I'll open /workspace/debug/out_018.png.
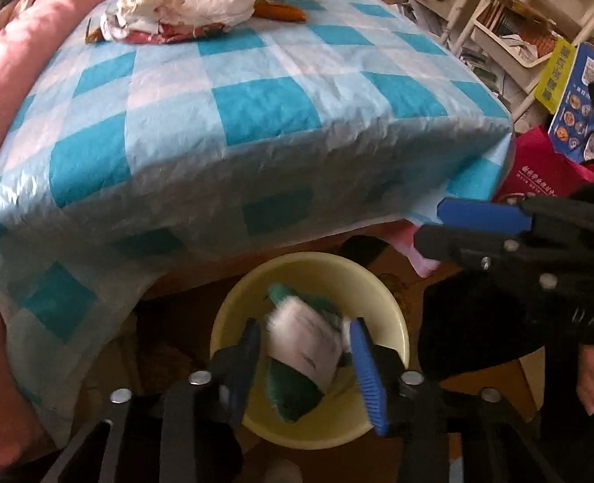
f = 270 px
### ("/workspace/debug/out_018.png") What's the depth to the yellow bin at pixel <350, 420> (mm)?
267 mm.

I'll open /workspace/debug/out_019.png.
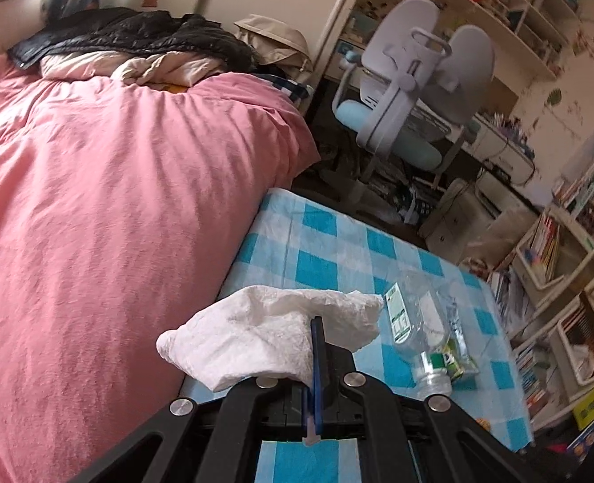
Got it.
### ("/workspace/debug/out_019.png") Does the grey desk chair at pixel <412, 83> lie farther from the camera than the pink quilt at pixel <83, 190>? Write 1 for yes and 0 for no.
1

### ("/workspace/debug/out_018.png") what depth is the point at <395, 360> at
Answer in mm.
84 mm.

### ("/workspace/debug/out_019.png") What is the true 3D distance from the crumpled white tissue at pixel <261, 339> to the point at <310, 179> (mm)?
1166 mm.

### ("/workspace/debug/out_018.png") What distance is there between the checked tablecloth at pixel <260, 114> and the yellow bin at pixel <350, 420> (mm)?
316 mm.

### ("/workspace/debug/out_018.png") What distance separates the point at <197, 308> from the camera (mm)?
438 mm.

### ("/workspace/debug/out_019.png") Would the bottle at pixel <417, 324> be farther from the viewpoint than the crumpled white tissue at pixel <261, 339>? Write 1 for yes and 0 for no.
1

